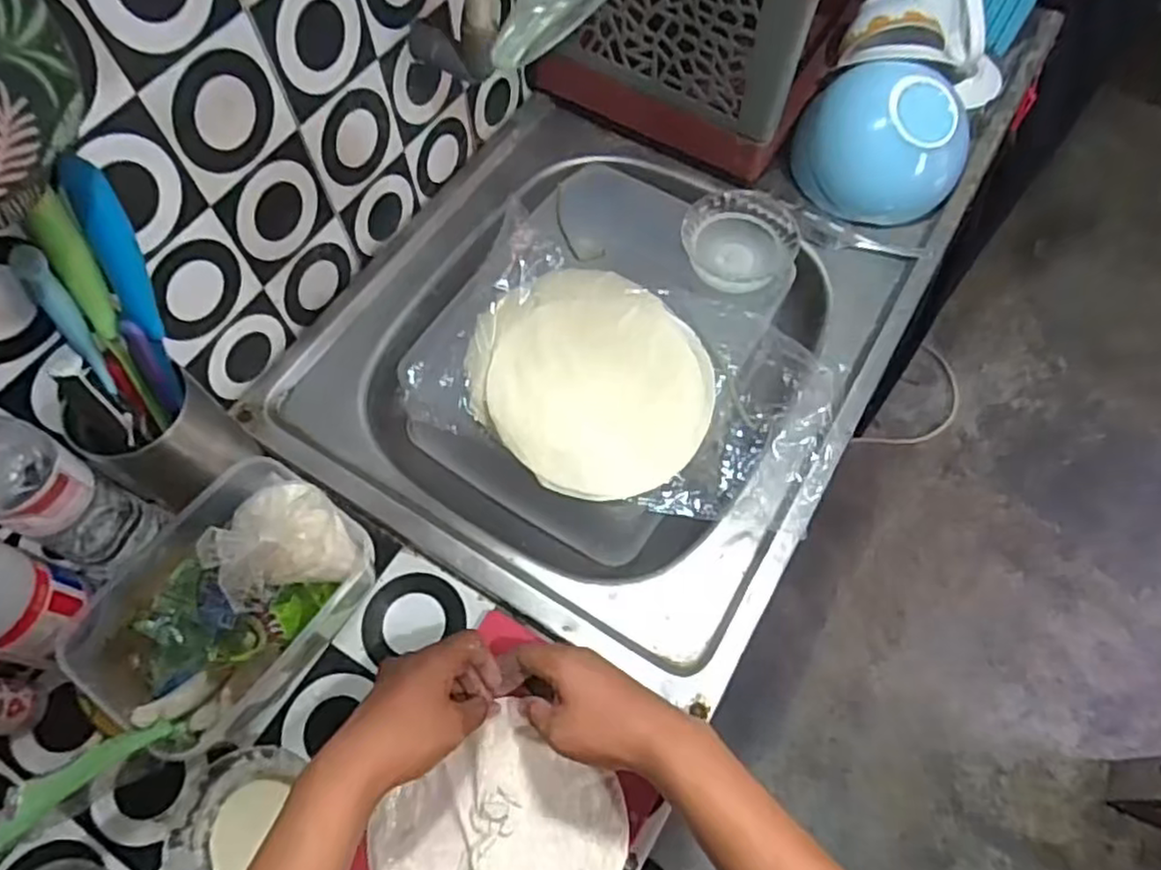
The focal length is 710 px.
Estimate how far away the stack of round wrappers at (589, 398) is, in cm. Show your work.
Edges: (467, 383), (715, 383)
Actual span ≈ 22.2 cm
Span in pixels = 715 - 467 = 248 px
Distance = focal length * actual span / span in pixels = 710 * 22.2 / 248 = 63.6 cm
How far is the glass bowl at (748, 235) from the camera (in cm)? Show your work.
Edges: (681, 241), (801, 241)
Actual span ≈ 11.9 cm
Span in pixels = 801 - 681 = 120 px
Distance = focal length * actual span / span in pixels = 710 * 11.9 / 120 = 70.4 cm
